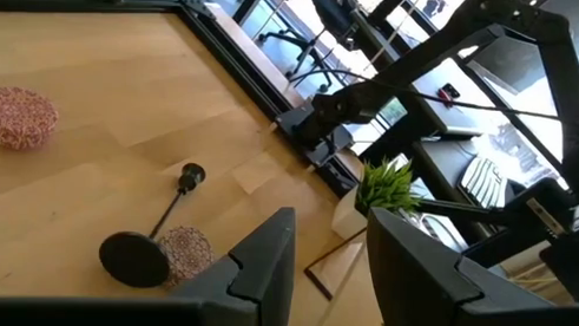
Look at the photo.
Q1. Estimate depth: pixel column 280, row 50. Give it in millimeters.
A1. 3030 millimeters, roughly.

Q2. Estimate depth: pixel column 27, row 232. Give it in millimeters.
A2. Around 360 millimeters.

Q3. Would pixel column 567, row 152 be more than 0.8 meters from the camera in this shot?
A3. no

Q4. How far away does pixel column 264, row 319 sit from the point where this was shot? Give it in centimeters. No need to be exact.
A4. Maybe 6 centimeters.

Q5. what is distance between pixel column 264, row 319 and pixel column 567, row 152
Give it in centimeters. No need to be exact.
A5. It's about 52 centimeters.

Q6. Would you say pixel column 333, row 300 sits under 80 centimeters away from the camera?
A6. yes

